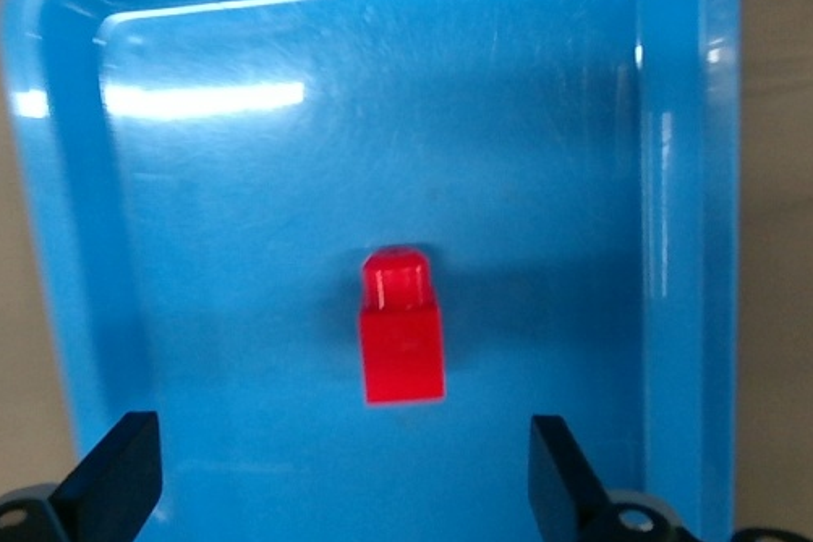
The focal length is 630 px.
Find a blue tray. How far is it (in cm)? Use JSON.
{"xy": [485, 78], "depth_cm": 25.1}
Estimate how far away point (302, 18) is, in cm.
24.8
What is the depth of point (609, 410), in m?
0.277
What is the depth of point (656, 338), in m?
0.266
